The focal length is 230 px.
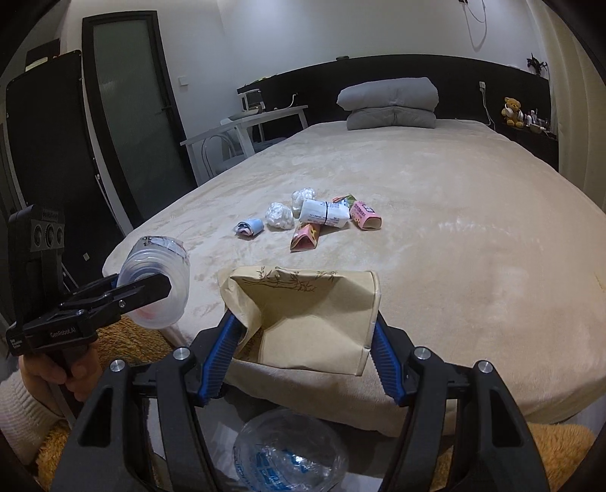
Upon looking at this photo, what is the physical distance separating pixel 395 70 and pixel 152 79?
1881 mm

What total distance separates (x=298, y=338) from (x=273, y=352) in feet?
0.052

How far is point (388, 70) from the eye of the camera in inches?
53.25

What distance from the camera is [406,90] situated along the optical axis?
1.094 m

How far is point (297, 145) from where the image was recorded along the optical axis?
3.810 feet

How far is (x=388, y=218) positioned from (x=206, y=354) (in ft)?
1.155

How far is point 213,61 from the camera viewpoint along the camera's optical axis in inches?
60.60

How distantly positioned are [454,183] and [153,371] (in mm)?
575

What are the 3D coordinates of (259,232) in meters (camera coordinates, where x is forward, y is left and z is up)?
(0.424, 0.075, 0.034)

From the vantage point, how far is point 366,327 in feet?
0.321

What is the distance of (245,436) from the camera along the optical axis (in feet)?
1.320

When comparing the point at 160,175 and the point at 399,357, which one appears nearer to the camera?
the point at 399,357

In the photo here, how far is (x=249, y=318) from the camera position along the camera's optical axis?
0.105 m

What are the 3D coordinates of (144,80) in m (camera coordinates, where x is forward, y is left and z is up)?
(1.039, 1.115, 1.230)

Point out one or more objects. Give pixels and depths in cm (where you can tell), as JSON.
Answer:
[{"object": "orange rug", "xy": [129, 341], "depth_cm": 27.7}, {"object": "crumpled brown paper bag", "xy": [311, 322], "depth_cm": 10.6}, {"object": "bed", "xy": [474, 246], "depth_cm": 25.8}, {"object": "clear plastic bag", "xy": [290, 450]}, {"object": "cup", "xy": [178, 284], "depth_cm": 15.8}]

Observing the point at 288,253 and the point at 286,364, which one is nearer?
the point at 286,364

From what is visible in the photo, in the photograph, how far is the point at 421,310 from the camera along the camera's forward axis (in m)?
0.218

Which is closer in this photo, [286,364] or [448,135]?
[286,364]
